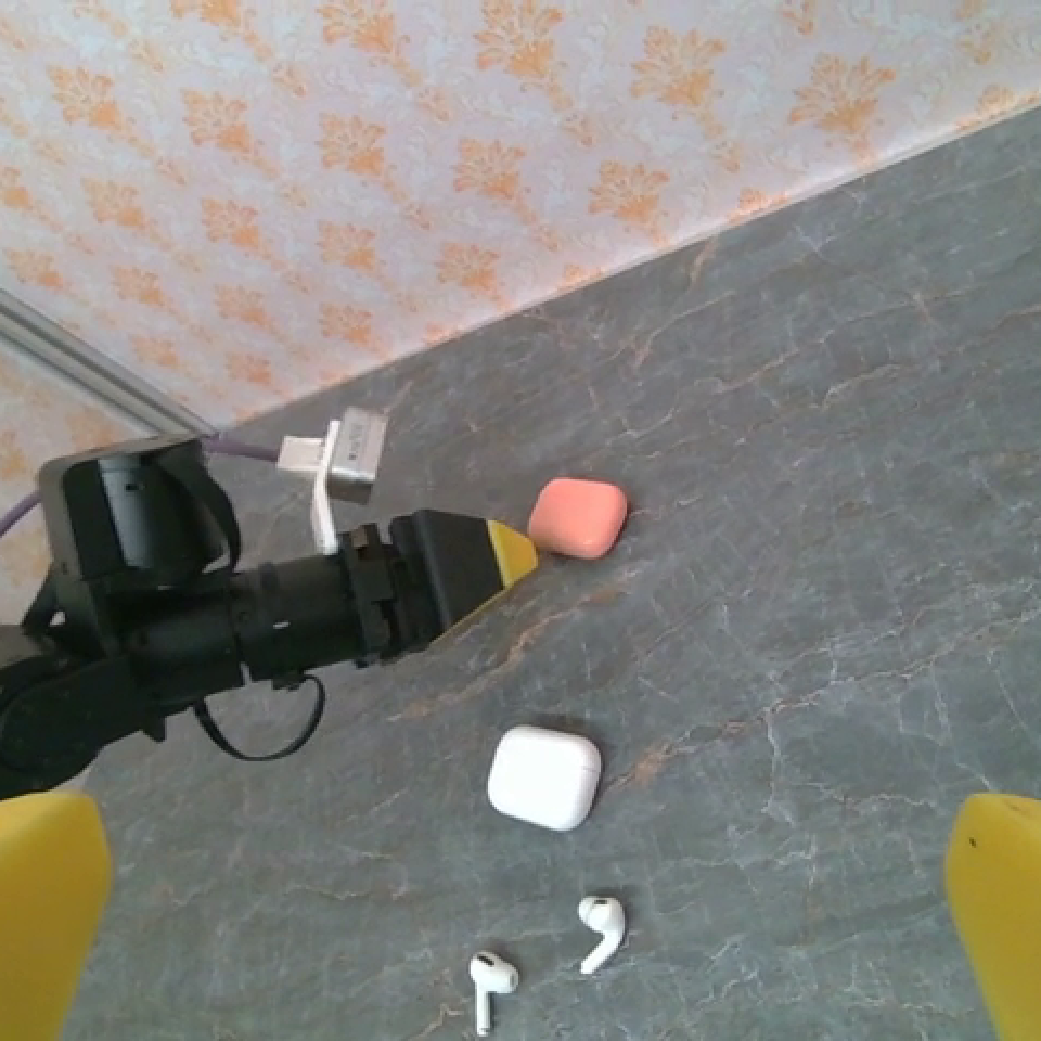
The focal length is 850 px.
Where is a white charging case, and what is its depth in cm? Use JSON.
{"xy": [545, 770], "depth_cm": 40.6}
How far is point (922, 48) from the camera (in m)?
0.453
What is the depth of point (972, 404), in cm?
38.2
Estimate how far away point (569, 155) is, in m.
0.550
